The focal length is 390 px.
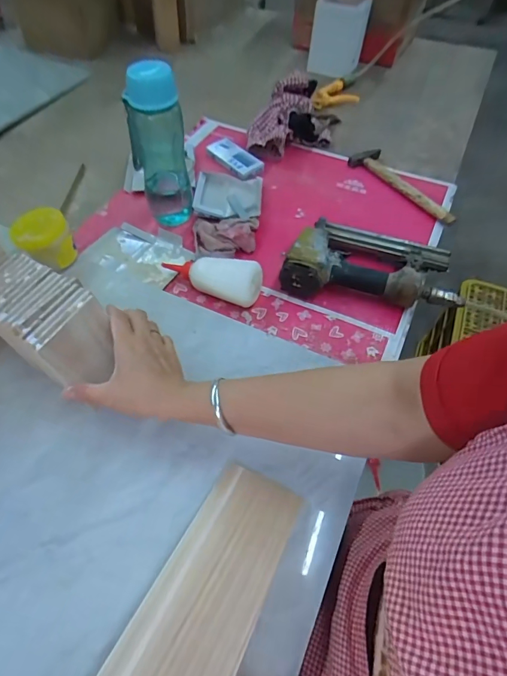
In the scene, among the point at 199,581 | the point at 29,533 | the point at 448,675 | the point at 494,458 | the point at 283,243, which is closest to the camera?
the point at 448,675

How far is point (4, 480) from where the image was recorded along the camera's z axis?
0.406 meters

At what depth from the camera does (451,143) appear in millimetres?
881

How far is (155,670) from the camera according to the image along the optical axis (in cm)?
27.8

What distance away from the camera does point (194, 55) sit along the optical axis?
1245 millimetres

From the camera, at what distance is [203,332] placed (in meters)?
0.543

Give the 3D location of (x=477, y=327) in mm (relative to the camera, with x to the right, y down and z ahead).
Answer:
(590, -26, 1081)

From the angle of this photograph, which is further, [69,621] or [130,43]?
[130,43]

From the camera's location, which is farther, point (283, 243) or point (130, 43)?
point (130, 43)

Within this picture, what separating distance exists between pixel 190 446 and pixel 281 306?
0.256 metres

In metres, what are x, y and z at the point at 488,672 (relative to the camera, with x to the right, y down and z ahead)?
(0.102, 0.146, 0.175)

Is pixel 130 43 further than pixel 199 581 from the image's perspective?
Yes

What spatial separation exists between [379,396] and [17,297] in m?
0.388

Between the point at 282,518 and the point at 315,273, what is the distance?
325 mm

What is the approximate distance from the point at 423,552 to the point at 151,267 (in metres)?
0.540

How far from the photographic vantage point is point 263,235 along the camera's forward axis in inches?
27.27

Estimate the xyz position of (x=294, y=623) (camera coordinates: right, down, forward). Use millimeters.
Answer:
(36, 260, 355)

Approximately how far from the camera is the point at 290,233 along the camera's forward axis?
0.712 m

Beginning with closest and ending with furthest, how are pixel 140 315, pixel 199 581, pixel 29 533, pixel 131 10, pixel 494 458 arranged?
pixel 494 458, pixel 199 581, pixel 29 533, pixel 140 315, pixel 131 10

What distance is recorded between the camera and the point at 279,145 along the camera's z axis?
31.35 inches

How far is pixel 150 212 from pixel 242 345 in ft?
1.119

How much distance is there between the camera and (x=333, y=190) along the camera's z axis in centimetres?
77.2

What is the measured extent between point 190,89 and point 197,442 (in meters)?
1.345
